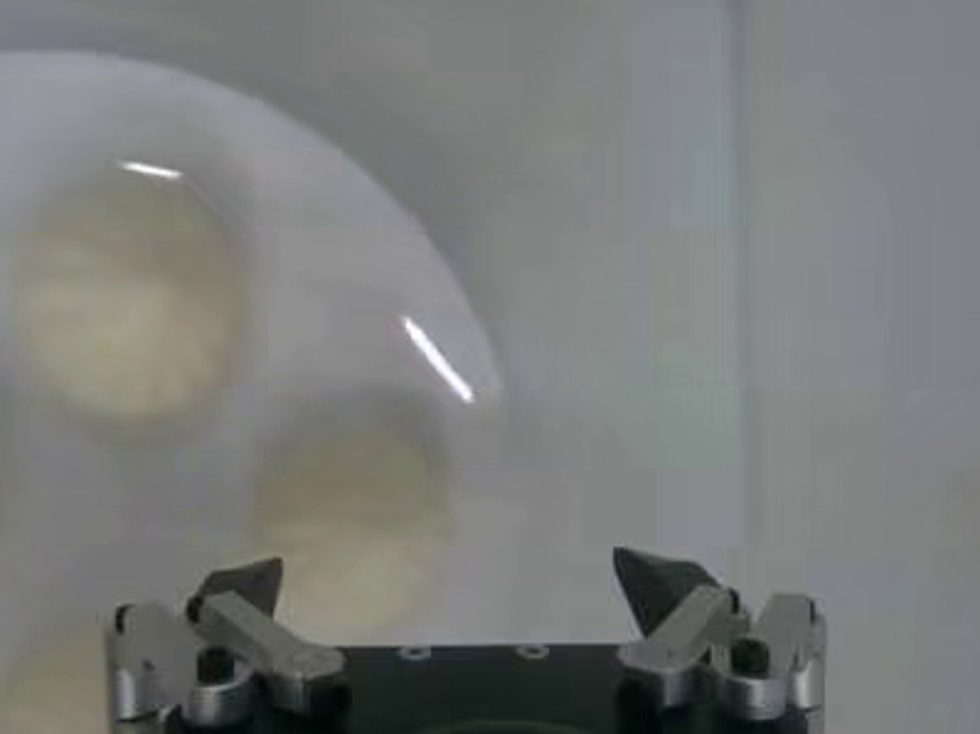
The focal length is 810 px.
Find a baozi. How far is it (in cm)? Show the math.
Pixel: (129, 323)
Edges: (53, 207), (208, 392)
Span in the image = sqrt((208 - 53)**2 + (392 - 207)**2) = 241 px
True span ~ 8.4 cm
Distance = focal length * true span / span in the image = 810 * 8.4 / 241 = 28.2 cm
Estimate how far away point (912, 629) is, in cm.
39.4
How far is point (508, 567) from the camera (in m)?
0.35
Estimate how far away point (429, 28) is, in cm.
38.2
